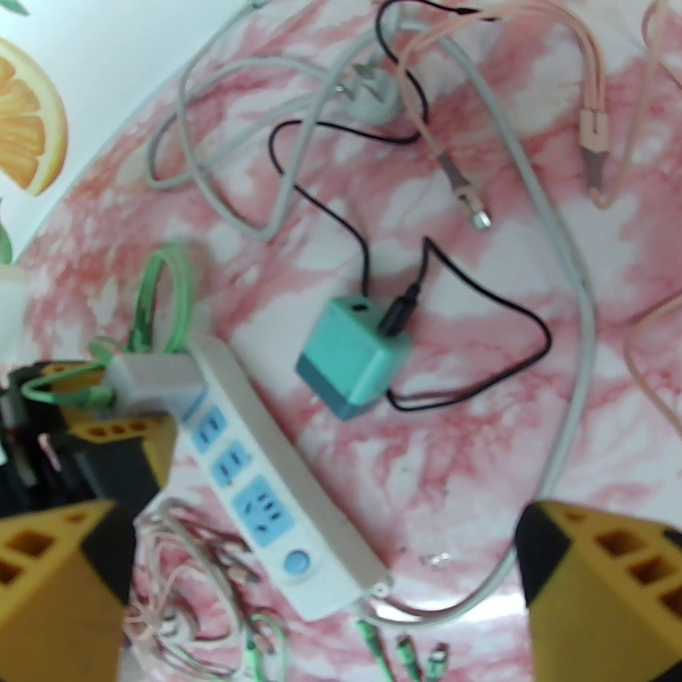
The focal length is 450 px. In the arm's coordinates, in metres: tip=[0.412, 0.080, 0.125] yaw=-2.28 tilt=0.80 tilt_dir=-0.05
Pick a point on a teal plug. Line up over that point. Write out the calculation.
Teal plug: pixel (350, 363)
Going straight down, the gripper lands at: (474, 456)
Gap right in the picture ≈ -0.047 m
Gap up in the picture ≈ 0.045 m
Picture right, in the arm's axes = (cos(yaw), sin(yaw)) = (cos(-2.28), sin(-2.28)) = (-0.651, -0.759)
Picture up, in the arm's axes = (-sin(yaw), cos(yaw)) = (0.759, -0.651)
Move = gap right · picture right + gap up · picture up = -0.047 · (-0.651, -0.759) + 0.045 · (0.759, -0.651) = (0.065, 0.006) m
Target = tip + move = (0.412, 0.080) + (0.065, 0.006) = (0.477, 0.086) m
Distance to move = √(0.065² + 0.006²) = 0.065 m
Lined up before the move (within 0.02 m)? 0.065 ≥ 0.02, so no
